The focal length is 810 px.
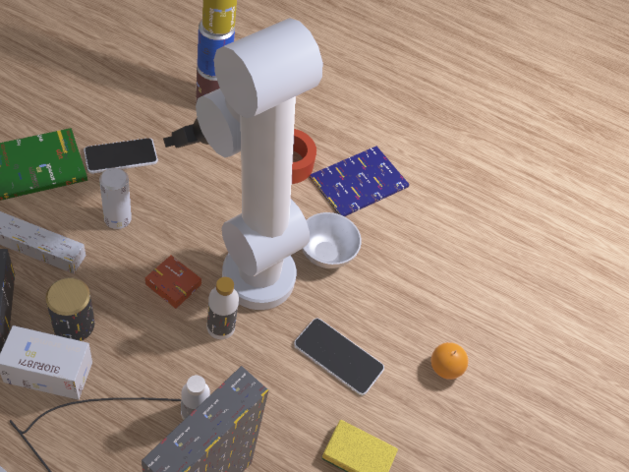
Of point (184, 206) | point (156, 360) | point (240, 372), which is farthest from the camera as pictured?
point (184, 206)

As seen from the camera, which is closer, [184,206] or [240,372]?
[240,372]

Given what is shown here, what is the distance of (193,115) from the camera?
178.2cm

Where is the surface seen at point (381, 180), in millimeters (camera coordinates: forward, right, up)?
(1741, 143, 118)

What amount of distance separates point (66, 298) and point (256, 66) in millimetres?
545

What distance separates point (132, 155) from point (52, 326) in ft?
1.398

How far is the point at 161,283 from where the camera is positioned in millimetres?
1501

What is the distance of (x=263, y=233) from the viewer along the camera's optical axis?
4.532ft

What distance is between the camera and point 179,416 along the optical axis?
1.390m

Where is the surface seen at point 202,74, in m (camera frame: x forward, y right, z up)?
(1.706, -0.235, 0.341)

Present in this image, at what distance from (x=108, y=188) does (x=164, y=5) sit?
685 mm

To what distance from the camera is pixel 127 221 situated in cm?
157.9

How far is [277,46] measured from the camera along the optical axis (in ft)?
3.684

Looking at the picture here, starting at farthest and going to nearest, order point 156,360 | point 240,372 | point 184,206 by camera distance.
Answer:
1. point 184,206
2. point 156,360
3. point 240,372

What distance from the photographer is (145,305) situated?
4.924 ft

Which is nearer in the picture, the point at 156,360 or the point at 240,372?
the point at 240,372

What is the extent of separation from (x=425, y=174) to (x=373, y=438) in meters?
0.629

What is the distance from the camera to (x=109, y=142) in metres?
1.707

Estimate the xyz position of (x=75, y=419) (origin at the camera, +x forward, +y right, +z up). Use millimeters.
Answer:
(1359, -405, -310)

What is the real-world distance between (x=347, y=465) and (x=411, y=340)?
11.36 inches

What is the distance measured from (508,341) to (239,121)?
0.687 m

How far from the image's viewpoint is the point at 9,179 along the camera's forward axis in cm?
159.9
